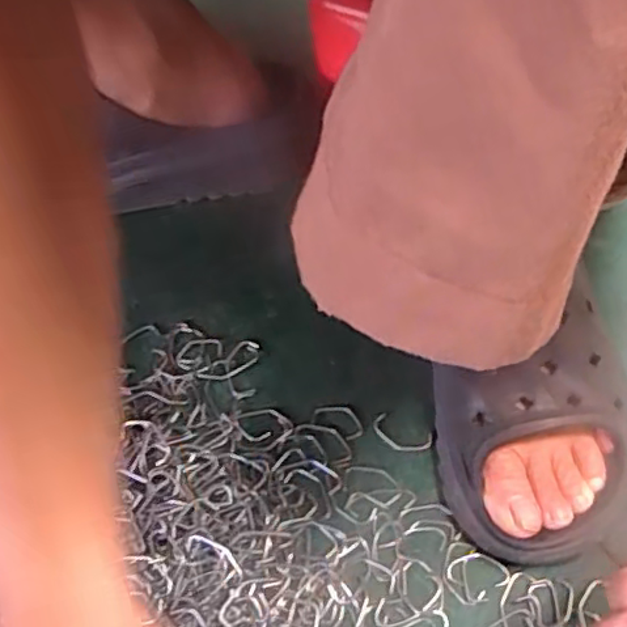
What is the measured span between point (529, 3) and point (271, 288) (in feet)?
1.236

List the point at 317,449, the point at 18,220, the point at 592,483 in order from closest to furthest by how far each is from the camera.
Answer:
1. the point at 18,220
2. the point at 592,483
3. the point at 317,449

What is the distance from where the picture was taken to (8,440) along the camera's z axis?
231 millimetres

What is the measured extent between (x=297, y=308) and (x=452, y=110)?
0.345 metres

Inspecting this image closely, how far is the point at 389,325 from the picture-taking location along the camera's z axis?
0.158 meters

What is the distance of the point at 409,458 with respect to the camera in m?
0.398

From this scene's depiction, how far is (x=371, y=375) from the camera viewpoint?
16.97 inches

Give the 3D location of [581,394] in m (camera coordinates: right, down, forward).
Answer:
(0.133, 0.040, 0.341)

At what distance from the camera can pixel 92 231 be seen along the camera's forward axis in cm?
28.0

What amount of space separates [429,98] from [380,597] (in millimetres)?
289

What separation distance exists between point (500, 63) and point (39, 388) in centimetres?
17.8

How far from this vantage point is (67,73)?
0.937 ft

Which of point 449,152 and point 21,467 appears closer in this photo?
point 449,152

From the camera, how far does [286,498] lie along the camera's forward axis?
396 mm

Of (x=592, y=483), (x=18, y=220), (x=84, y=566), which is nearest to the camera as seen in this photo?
(x=84, y=566)

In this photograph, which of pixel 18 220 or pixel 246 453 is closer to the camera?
pixel 18 220

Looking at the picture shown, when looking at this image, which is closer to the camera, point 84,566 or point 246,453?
point 84,566

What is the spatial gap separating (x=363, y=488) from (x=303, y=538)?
0.134 ft

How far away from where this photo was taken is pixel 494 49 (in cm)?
11.8

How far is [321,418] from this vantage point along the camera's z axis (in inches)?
16.67

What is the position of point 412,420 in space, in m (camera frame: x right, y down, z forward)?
(0.058, 0.062, 0.409)

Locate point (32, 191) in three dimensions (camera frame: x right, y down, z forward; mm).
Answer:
(-87, -37, 262)

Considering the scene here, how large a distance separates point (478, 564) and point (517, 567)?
0.020 metres
